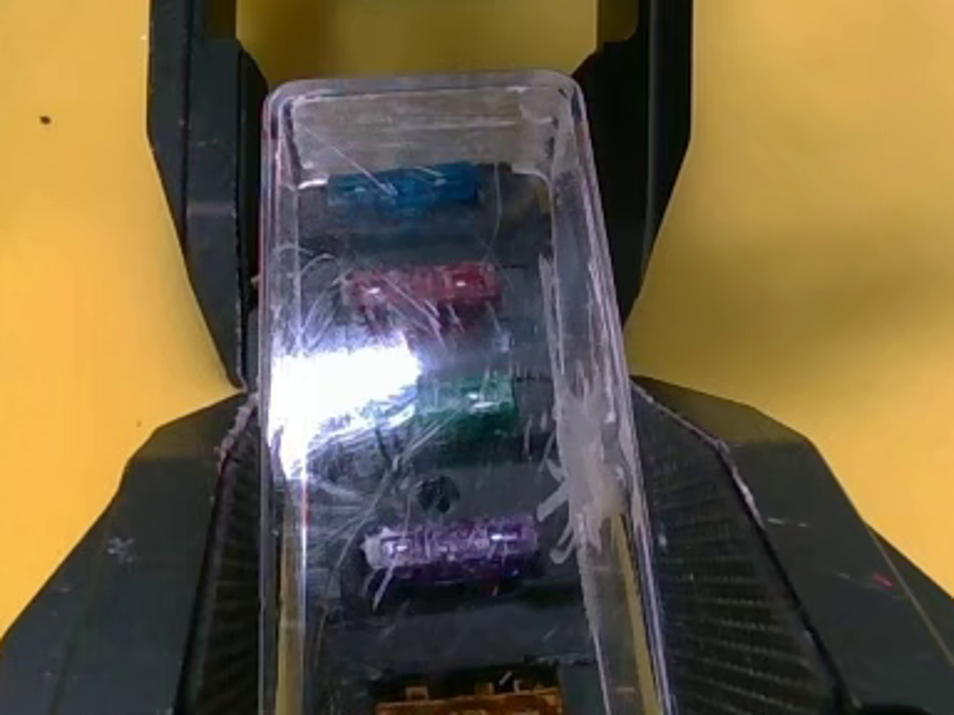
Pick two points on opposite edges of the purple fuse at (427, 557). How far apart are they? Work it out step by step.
Actual size ≈ 1.6 cm
Opposite edges: (367, 564), (538, 547)
Size in the image = sqrt((538 - 367)^2 + (564 - 547)^2) = 172 px
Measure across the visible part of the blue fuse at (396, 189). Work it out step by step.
Actual size ≈ 1.7 cm
Opposite edges: (326, 197), (477, 182)
Size in the image = sqrt((477 - 326)^2 + (197 - 182)^2) = 152 px
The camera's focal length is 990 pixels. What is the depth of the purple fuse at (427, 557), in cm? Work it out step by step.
Depth = focal length * actual size / size in the image = 990 * 1.6 / 172 = 9.2 cm
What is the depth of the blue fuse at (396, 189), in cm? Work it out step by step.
Depth = focal length * actual size / size in the image = 990 * 1.7 / 152 = 11.1 cm
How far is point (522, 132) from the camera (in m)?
0.110
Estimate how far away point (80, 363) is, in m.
0.142
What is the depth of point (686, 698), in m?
0.080
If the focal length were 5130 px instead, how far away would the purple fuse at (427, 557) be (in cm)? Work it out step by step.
Depth = focal length * actual size / size in the image = 5130 * 1.6 / 172 = 47.7 cm
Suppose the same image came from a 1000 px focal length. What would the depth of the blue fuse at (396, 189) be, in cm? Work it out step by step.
Depth = focal length * actual size / size in the image = 1000 * 1.7 / 152 = 11.2 cm
